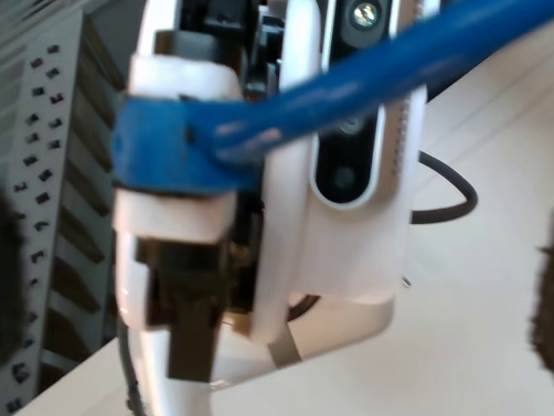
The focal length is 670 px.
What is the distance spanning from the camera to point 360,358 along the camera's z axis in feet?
4.540

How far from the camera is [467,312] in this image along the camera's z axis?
4.611ft

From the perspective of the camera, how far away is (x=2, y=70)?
3.535 meters

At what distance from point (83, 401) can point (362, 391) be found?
0.571 meters

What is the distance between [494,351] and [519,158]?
1.531 ft

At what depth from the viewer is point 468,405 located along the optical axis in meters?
1.321

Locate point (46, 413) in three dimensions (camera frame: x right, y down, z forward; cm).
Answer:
(-46.8, 41.8, 138.1)

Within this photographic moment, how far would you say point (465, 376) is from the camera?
4.419 feet

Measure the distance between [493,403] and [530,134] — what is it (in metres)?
0.643

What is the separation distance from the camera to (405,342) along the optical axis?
139.2 cm

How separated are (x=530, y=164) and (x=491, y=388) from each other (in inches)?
20.93

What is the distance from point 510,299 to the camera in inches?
55.51

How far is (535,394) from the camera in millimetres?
1317

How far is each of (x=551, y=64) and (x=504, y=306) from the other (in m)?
0.658

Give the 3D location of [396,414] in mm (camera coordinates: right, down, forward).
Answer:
(238, 410, 1325)

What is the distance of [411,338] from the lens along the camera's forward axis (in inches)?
54.90

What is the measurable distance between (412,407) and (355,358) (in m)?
0.148

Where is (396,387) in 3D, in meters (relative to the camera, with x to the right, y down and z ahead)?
(0.242, 0.364, 1.350)
